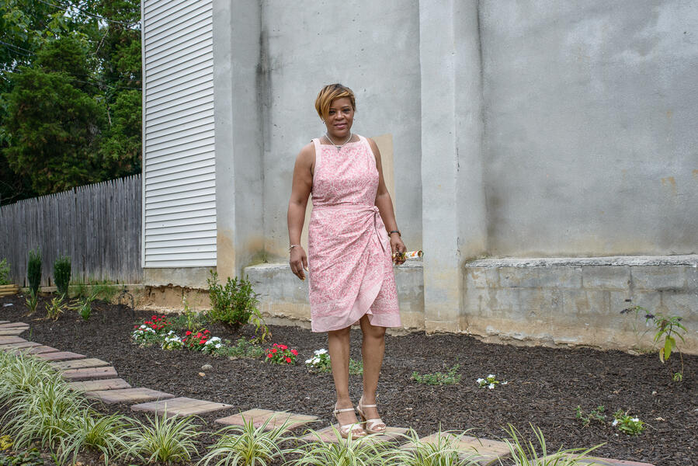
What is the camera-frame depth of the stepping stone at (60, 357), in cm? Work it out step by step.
Opposite edges: (37, 358), (83, 355)
Actual size across the line of sight ≈ 36.7 cm
Size in pixels = sqrt((83 - 37)^2 + (358 - 355)^2) = 46 px
Focal length ≈ 580 px
Depth = focal length * actual size / size in pixels = 580 * 36.7 / 46 = 462.7 cm
